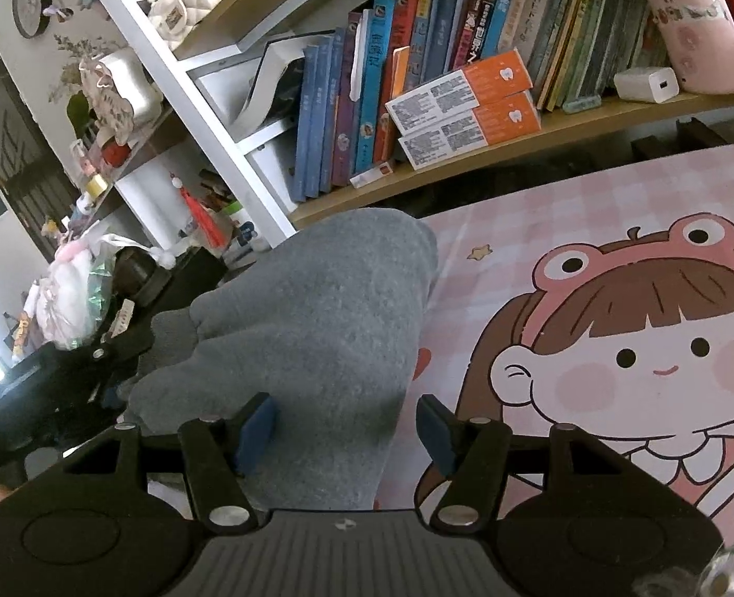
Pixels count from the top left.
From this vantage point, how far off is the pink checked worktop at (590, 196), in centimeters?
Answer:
25.8 centimeters
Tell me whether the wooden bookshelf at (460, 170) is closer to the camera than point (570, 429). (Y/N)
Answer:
N
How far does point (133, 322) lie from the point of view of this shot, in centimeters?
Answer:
56.3 centimeters
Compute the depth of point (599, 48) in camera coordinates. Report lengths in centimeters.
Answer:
27.3 centimeters
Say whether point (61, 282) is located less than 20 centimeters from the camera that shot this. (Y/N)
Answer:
N
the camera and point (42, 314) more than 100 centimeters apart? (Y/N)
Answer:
N
